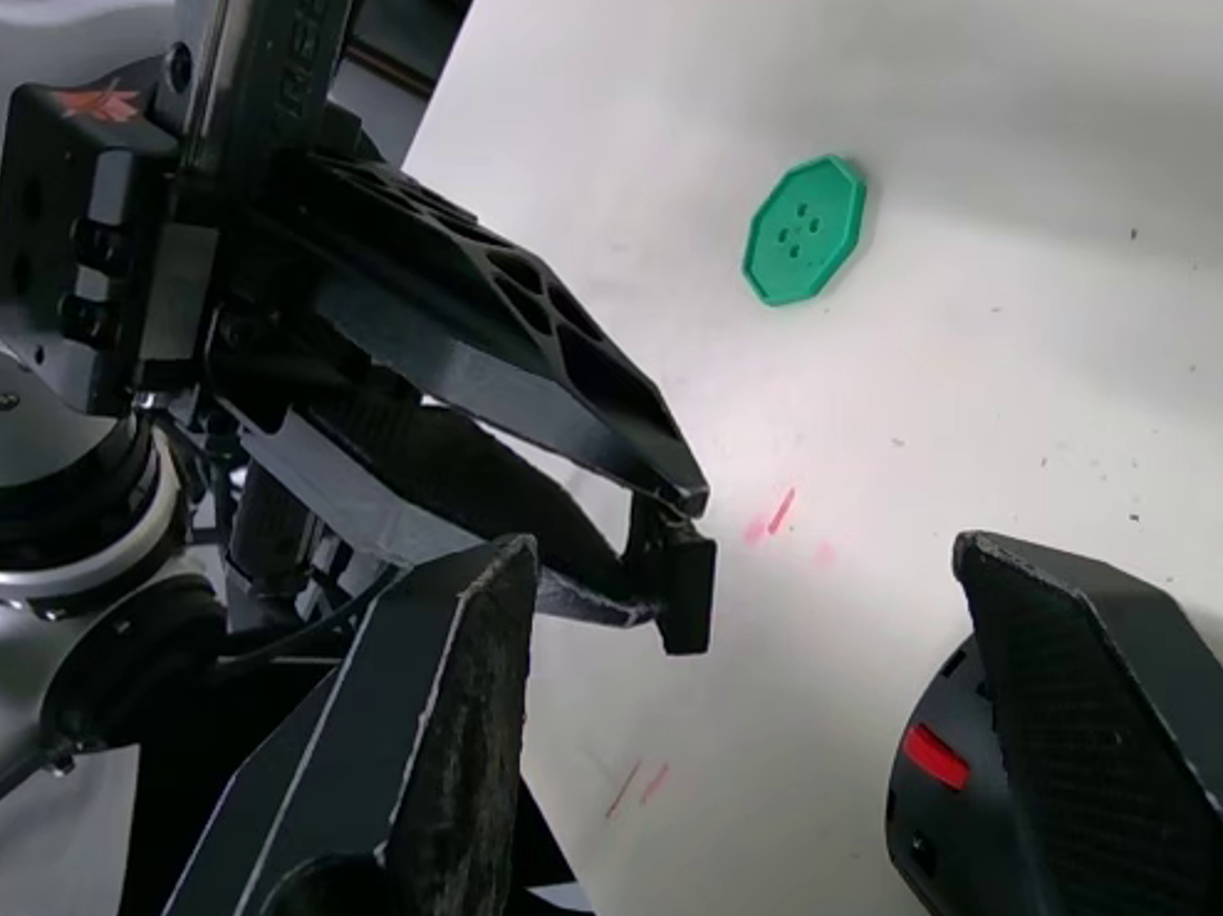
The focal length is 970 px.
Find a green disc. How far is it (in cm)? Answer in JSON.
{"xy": [808, 221], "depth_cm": 28.8}
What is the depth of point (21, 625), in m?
0.287
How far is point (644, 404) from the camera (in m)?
0.114
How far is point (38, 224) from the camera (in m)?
0.125
